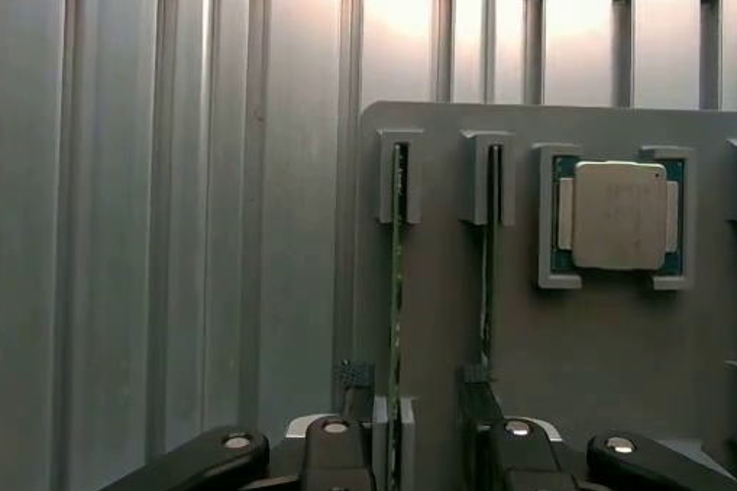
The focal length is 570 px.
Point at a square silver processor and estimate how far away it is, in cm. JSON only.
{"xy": [621, 197], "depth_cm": 22.7}
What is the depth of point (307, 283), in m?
0.243
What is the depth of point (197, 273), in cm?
24.2
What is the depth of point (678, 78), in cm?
25.1
